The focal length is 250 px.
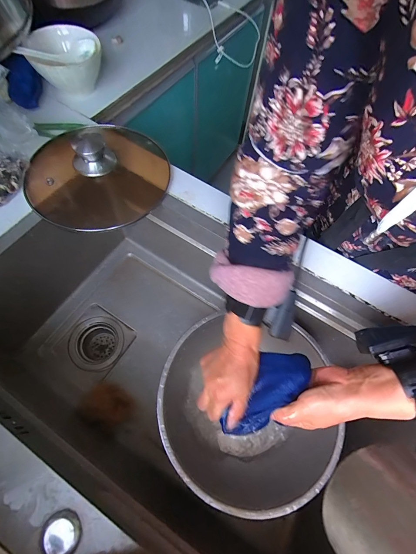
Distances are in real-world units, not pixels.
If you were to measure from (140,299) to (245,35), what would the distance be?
1131 millimetres

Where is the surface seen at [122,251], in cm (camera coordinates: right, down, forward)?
(-21.2, -6.2, 63.1)

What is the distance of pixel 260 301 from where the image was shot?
31.1 cm

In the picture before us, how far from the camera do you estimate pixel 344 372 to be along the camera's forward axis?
0.31m

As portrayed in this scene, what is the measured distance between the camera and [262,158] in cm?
24.6

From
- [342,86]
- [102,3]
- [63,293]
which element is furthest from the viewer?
[102,3]

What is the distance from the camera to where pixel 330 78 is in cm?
16.9

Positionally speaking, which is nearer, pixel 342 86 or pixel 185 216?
pixel 342 86

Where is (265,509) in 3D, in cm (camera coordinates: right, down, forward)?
(7.9, 32.0, 34.7)

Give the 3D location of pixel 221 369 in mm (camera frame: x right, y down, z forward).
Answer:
(18, 129, 351)

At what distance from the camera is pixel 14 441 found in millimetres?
289

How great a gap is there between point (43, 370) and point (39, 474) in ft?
0.84

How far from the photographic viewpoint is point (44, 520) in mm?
260

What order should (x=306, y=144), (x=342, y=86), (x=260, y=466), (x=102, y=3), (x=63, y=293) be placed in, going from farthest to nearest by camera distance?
(x=102, y=3), (x=63, y=293), (x=260, y=466), (x=306, y=144), (x=342, y=86)

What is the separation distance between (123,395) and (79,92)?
63.1 centimetres

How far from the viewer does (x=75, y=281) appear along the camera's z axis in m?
0.58

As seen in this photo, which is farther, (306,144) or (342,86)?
(306,144)

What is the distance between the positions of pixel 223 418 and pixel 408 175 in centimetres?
33.4

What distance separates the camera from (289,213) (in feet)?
0.91

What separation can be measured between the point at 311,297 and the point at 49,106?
2.099 feet

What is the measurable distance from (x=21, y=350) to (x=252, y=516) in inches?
19.23

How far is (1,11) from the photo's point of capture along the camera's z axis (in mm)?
506
